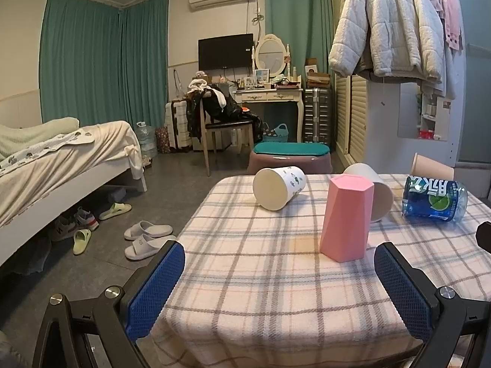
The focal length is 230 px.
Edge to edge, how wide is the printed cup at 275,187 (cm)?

9.0 cm

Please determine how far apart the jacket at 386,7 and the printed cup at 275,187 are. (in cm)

113.6 cm

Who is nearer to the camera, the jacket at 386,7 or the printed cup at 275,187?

the printed cup

